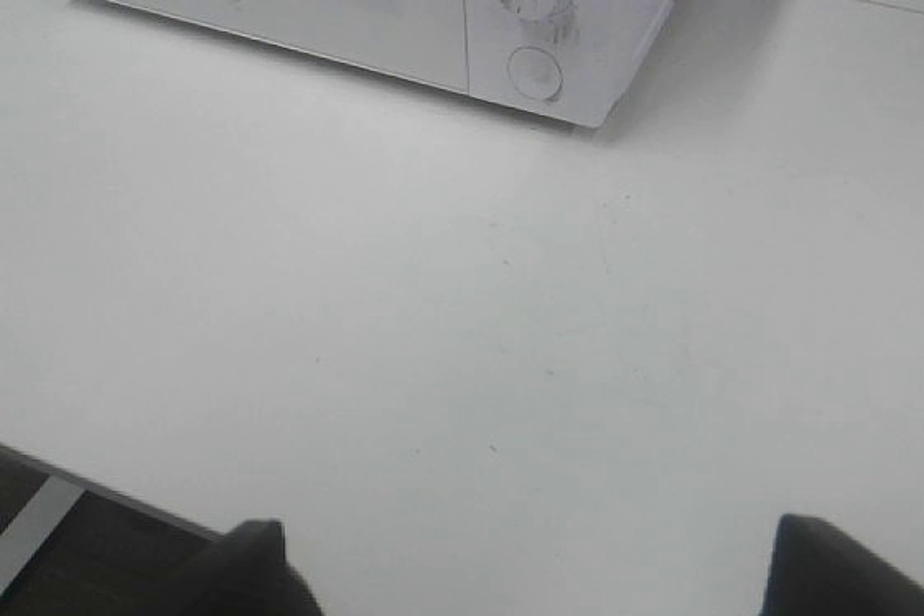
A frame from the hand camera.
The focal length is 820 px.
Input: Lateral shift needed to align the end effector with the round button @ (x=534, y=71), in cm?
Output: It's 1.4 centimeters to the right.
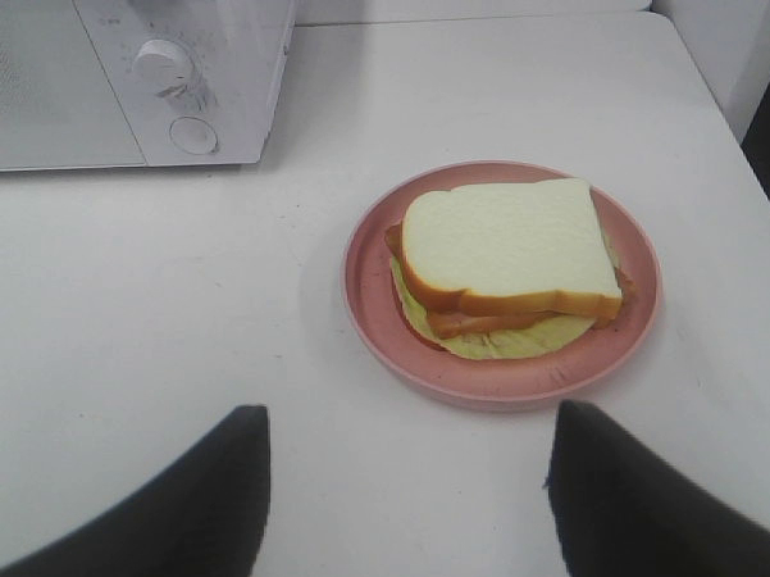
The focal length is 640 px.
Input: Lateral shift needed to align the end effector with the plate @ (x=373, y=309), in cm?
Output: It's 1.9 centimeters to the left.
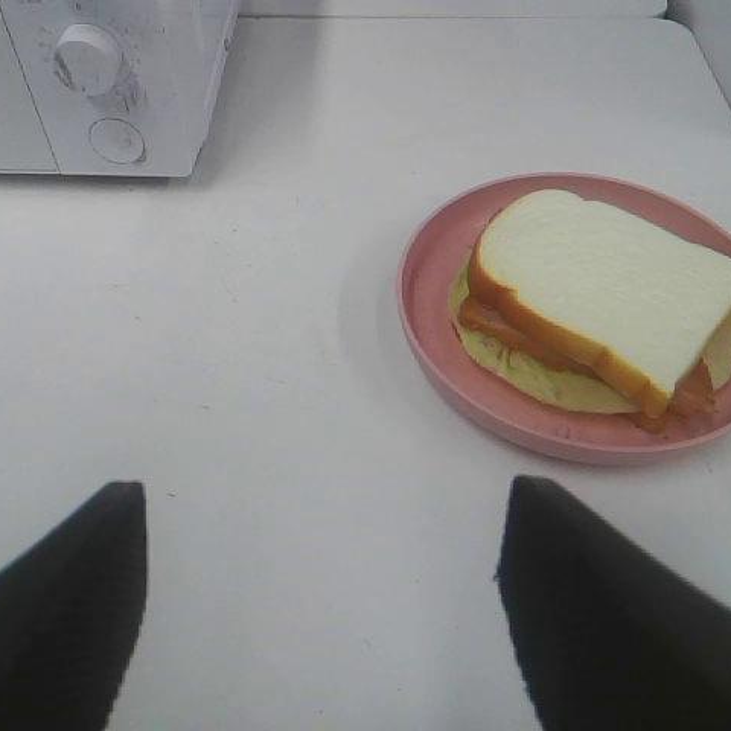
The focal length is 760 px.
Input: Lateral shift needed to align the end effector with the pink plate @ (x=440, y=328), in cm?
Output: It's 7.3 centimeters to the right.
